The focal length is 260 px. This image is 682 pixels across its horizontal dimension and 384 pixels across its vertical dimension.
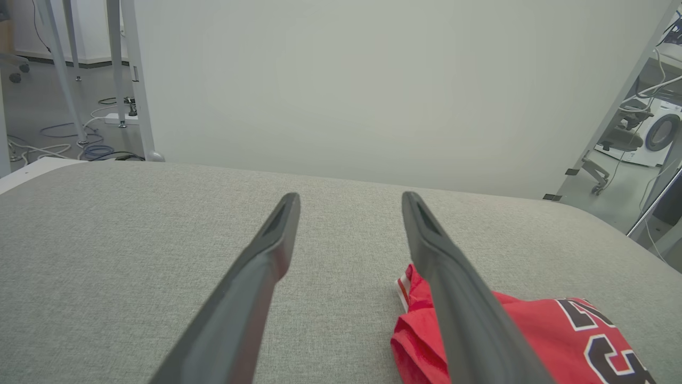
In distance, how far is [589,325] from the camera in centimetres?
20.9

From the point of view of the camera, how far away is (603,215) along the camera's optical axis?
1.679 metres

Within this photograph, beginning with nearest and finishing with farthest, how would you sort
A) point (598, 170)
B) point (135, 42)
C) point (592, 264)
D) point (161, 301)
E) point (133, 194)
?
point (161, 301)
point (133, 194)
point (592, 264)
point (135, 42)
point (598, 170)

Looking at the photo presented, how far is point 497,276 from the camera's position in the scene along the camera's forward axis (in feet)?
1.016

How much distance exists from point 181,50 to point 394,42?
47.4cm

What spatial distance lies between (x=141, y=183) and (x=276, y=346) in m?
0.307

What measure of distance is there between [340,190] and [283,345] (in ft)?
0.871

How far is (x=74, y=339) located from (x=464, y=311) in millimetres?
270

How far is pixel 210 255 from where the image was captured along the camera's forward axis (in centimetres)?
26.6

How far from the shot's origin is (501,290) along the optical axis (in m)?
0.290

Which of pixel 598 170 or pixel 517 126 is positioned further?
pixel 598 170

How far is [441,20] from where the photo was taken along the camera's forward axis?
55.6 cm

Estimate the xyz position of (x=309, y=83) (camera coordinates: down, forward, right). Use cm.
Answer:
(-23.4, 61.2, -7.5)

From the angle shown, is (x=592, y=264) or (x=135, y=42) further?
(x=135, y=42)

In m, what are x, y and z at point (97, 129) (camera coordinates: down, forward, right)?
(-0.269, 1.280, -1.245)

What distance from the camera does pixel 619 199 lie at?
1.970m

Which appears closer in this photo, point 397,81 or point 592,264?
point 592,264

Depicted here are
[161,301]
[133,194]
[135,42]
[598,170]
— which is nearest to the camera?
[161,301]

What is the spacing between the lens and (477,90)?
63.1 cm

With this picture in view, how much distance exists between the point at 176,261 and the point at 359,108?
1.694ft

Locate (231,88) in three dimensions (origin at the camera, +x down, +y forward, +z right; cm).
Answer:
(-22.3, 61.2, -25.9)

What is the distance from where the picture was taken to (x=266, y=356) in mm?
195

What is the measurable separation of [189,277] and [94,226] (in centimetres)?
13.9
